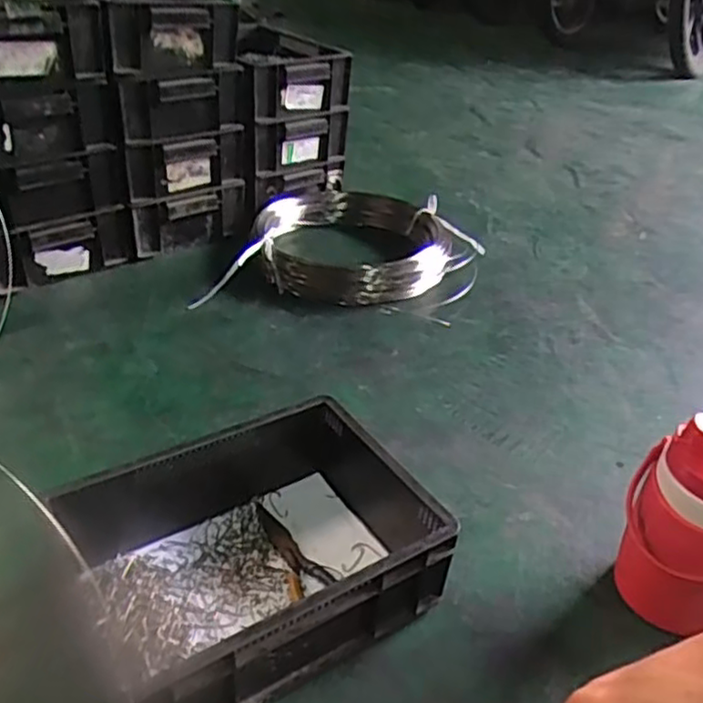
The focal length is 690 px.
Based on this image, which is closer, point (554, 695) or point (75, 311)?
point (554, 695)

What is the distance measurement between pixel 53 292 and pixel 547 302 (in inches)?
34.41

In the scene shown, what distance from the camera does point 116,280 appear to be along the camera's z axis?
1.248 meters

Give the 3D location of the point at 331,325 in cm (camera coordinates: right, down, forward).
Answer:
(-3.4, -4.3, 115.5)

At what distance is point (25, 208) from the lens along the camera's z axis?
1122 mm

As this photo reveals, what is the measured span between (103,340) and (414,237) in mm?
615

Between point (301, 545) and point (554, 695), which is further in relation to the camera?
point (301, 545)

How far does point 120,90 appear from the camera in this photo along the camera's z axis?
1127 mm

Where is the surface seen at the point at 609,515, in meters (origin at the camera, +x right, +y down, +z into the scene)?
(0.311, 0.198, 0.833)

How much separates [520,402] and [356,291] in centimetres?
36.9

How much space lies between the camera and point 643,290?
1.340m

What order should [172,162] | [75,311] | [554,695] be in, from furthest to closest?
[172,162]
[75,311]
[554,695]

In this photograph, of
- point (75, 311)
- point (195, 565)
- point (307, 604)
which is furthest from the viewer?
point (75, 311)

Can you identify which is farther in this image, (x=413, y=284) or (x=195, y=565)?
(x=413, y=284)

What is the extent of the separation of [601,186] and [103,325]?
1.309 metres

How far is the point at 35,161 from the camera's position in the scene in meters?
1.097

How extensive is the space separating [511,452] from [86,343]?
65.6cm

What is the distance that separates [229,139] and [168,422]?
635 millimetres

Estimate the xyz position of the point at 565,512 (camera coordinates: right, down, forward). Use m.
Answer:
(0.258, 0.194, 0.837)

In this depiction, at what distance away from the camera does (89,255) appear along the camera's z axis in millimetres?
1247

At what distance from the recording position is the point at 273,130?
1355 mm

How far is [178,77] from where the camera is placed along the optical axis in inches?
46.08

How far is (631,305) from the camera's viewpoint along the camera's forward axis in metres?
1.292
